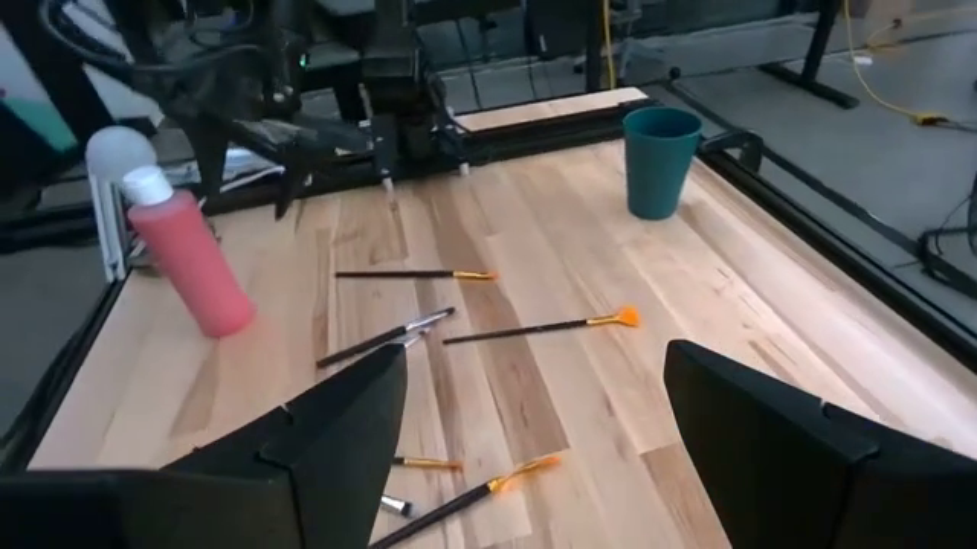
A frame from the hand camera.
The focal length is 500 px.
- estimated 3D distance, the orange-tipped brush at pixel x=626, y=317 to the pink paint bottle at pixel x=164, y=212: 40.2 centimetres
- depth to the orange-tipped brush at pixel x=626, y=317: 45.1 centimetres
- max dimension of the pink paint bottle: 16.5 centimetres
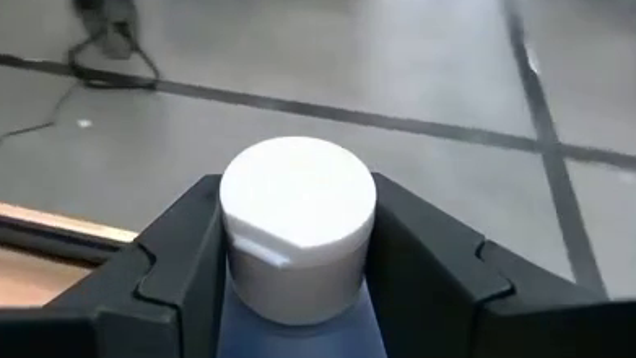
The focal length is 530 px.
- estimated 3D distance, the white-capped blue bottle at pixel x=300, y=339 to the white cap at pixel x=296, y=186: 2.7 centimetres
- depth to the white cap: 9.3 centimetres
- max dimension of the white cap: 3.4 centimetres
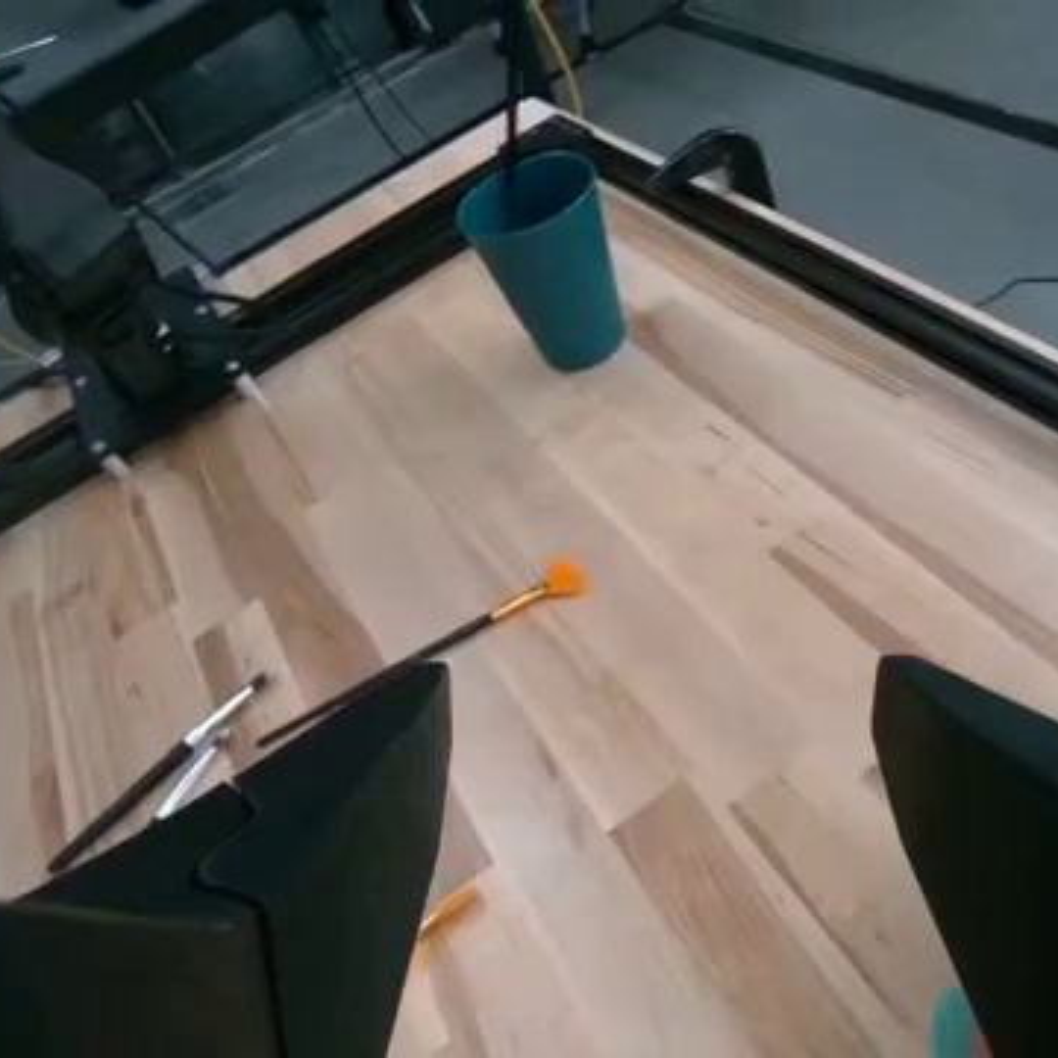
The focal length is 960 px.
- estimated 3D distance, the orange-tipped brush at pixel x=559, y=586 to the dark teal cup at pixel x=553, y=189: 24.2 centimetres
- depth to the dark teal cup: 55.8 centimetres
- max dimension of the dark teal cup: 12.1 centimetres
